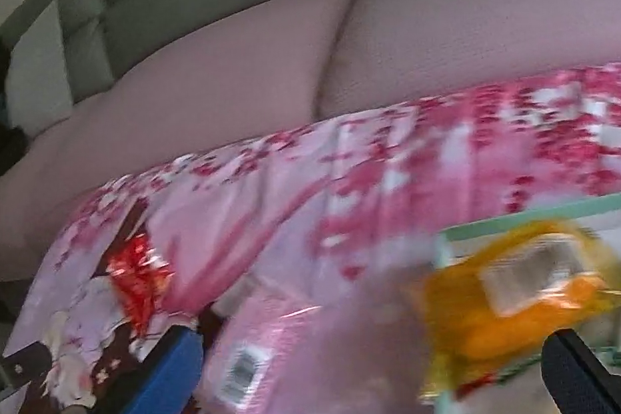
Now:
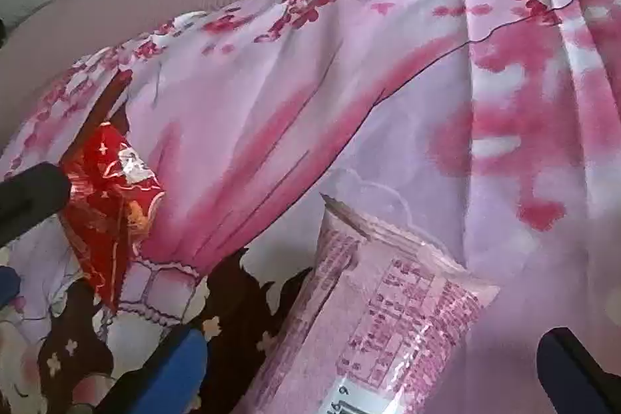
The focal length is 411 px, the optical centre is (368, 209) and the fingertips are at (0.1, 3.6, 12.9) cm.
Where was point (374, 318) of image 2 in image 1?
[255, 315]
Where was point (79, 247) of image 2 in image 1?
[126, 301]
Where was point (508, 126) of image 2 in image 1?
[343, 228]
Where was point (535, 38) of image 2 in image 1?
[371, 171]
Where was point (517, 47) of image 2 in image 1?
[360, 179]
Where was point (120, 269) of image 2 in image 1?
[148, 315]
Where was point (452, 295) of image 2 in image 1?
[295, 308]
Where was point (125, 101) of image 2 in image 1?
[146, 218]
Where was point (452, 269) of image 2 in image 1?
[298, 298]
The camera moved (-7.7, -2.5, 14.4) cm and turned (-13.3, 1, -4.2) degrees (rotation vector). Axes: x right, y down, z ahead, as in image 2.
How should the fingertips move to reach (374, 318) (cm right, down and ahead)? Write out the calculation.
Match in image 1: (255, 315)
Lens distortion: too large to triangulate
Estimated depth ≈ 10.5 cm
Right of the camera = (x − centre x) × depth / focal length = (374 − 368) × 10.5 / 411 = 0.2 cm
Down from the camera = (y − centre y) × depth / focal length = (318 − 209) × 10.5 / 411 = 2.8 cm
Offset = (right, down, depth) − fingertips = (0.2, 2.8, 10.5) − (0.1, 3.6, 12.9) = (0.1, -0.8, -2.4) cm
Between the fingers? maybe
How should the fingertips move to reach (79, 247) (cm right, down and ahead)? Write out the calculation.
Match in image 1: (126, 301)
Lens distortion: too large to triangulate
Estimated depth ≈ 15.2 cm
Right of the camera ≈ -13.1 cm
Down from the camera ≈ 1.7 cm
Offset = (right, down, depth) − fingertips = (-13.1, 1.7, 15.2) − (0.1, 3.6, 12.9) = (-13.2, -1.9, 2.3) cm
Between the fingers? no
